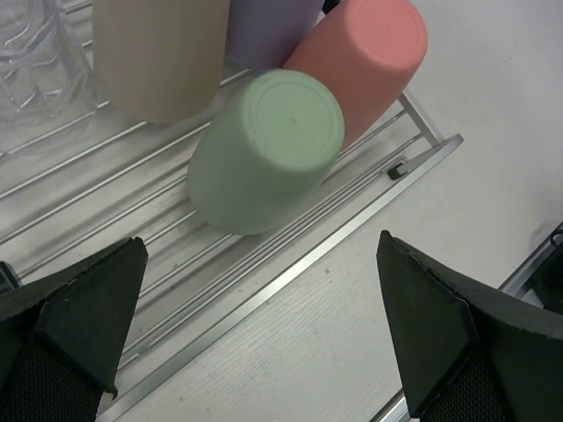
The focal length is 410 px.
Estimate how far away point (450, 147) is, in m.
0.285
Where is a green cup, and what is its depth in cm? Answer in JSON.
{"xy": [266, 151], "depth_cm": 18.2}
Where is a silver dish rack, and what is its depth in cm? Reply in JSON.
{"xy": [37, 213], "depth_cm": 28.5}
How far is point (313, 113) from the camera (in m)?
0.193
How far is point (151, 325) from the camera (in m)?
0.291
